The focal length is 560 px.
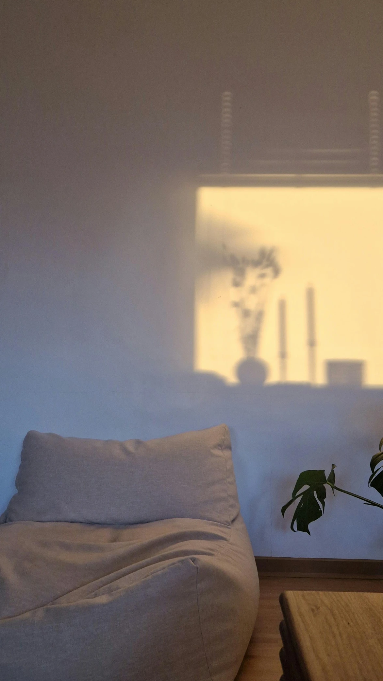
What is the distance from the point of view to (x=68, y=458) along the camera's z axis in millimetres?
2419

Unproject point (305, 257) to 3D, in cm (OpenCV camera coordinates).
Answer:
(54, -39, 264)

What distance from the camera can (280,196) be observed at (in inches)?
105

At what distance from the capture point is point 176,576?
60.6 inches

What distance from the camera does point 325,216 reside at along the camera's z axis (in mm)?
2643

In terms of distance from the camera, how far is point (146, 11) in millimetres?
2752

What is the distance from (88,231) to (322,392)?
1.36 metres

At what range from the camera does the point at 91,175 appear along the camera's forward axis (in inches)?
108

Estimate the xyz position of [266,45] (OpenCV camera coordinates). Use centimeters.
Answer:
(36, -143, 269)

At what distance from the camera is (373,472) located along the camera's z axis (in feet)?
6.20

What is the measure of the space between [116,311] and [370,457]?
1.38 m

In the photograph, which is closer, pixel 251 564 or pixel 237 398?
pixel 251 564

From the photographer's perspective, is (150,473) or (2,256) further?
(2,256)

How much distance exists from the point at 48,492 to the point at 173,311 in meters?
0.97

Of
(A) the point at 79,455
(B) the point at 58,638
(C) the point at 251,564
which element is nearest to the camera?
(B) the point at 58,638

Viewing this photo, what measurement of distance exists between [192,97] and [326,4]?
2.61 feet

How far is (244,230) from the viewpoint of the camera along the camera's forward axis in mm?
2662

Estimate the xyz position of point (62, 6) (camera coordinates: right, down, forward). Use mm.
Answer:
(-647, -1673, 2796)

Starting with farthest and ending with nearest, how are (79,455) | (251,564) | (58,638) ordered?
1. (79,455)
2. (251,564)
3. (58,638)

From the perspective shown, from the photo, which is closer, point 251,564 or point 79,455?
point 251,564

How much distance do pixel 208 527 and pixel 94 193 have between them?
5.37 feet

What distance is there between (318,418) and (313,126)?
1.40 metres

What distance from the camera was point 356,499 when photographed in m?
2.56
